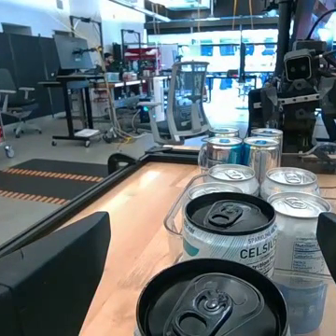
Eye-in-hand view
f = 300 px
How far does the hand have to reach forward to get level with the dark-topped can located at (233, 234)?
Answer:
0.046 metres
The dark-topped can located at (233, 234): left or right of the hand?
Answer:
right
